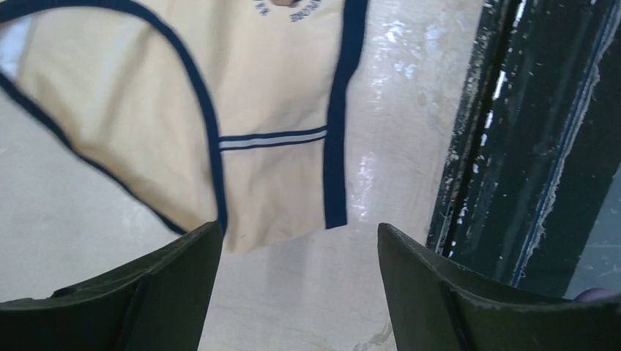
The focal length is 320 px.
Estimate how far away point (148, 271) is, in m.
0.087
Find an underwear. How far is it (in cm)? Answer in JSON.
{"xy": [186, 91], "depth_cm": 18.7}
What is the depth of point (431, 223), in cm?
23.3
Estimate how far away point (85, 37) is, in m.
0.173
